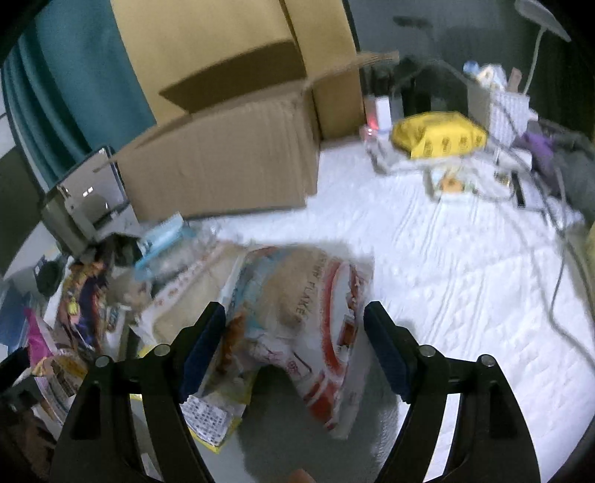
[request] In the actual world, the pale pouch near (x=305, y=316) is how far from the corrugated cardboard box near (x=223, y=164)? Report lengths in centimeters.
[reply] 19.3 centimeters
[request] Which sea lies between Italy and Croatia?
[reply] The Adriatic Sea lies between Italy and Croatia.
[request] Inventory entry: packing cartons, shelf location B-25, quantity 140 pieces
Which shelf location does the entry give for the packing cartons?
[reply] B-25
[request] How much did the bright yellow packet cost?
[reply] I can't tell from the photo.
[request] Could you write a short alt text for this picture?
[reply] A black two-fingered gripper reaches toward a clear printed bag on a cluttered surface with a cardboard box behind it.
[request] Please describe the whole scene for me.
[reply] A black gripper is positioned over a pile of plastic packets and bags on a cluttered surface partly covered in white textured material. An open cardboard box stands behind the pile, with a teal curtain at the upper left. On the right there are loose cables, a bright yellow packet and a light-coloured holder with things in it.
[request] How far is the corrugated cardboard box near (x=223, y=164) from where the picture was taken? Report lengths in centimeters.
[reply] 22.8 centimeters
